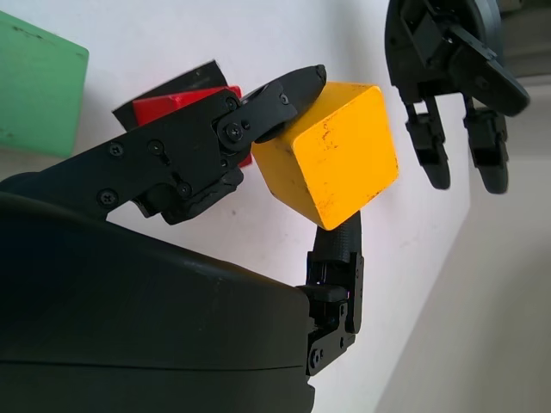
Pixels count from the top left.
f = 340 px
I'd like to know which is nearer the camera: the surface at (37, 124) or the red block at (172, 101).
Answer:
surface at (37, 124)
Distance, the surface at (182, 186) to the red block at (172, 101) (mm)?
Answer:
103
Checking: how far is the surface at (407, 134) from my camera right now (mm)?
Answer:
491
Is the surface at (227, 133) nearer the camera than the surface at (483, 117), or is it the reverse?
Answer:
surface at (227, 133)
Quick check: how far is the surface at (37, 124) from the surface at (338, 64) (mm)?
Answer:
288
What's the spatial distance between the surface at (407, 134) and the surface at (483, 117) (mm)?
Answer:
229
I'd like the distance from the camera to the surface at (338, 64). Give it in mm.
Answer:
344
